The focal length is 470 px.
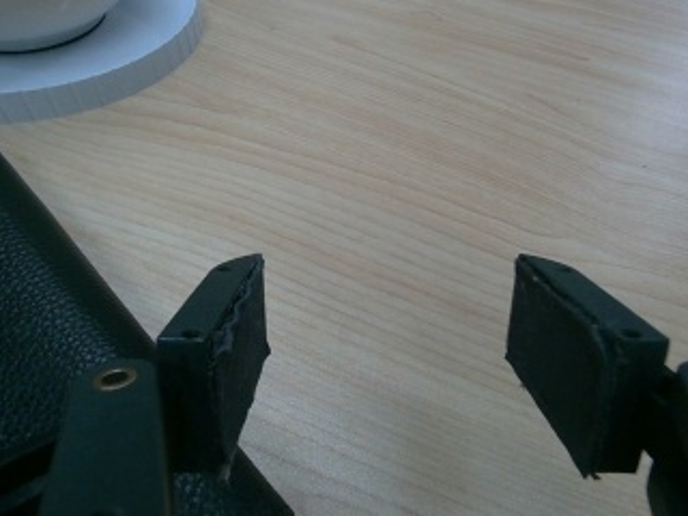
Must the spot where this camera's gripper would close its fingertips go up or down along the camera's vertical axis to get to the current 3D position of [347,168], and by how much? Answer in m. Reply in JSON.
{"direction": "up", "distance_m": 0.046}

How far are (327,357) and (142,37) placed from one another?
0.192m

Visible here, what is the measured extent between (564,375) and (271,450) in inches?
3.37

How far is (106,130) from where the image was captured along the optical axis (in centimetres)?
21.2

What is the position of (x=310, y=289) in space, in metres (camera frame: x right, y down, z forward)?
(-0.012, 0.011, 0.167)

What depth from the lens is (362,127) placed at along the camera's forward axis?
0.223m

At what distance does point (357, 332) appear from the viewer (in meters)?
0.157

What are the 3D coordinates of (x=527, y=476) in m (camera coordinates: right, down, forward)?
(0.053, 0.062, 0.132)

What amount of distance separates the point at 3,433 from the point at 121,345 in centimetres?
3.3

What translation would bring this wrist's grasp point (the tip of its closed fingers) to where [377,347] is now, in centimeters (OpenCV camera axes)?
(0.1, 2.3, 4.2)

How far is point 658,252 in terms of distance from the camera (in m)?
0.185

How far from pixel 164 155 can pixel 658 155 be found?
231 mm

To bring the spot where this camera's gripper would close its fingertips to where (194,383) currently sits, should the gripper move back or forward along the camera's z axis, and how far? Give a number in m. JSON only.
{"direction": "back", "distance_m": 0.044}

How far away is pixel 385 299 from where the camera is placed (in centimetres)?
16.6

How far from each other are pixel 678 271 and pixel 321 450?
154 millimetres

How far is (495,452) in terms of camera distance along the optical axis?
0.136 m

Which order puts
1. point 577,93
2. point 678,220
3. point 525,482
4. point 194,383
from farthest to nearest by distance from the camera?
point 577,93 > point 678,220 > point 525,482 > point 194,383

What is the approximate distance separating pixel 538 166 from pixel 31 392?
0.682ft

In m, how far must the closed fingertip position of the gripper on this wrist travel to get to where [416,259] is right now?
0.067

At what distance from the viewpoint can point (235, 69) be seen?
0.809 ft

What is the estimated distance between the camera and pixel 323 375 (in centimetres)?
14.8

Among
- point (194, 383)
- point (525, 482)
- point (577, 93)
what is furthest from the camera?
point (577, 93)

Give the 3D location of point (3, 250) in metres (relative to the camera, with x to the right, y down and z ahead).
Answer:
(-0.107, -0.002, 0.147)

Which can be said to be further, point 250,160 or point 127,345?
point 250,160

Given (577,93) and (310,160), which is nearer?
(310,160)

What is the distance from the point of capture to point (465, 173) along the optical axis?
208 mm

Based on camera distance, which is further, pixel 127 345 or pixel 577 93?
pixel 577 93
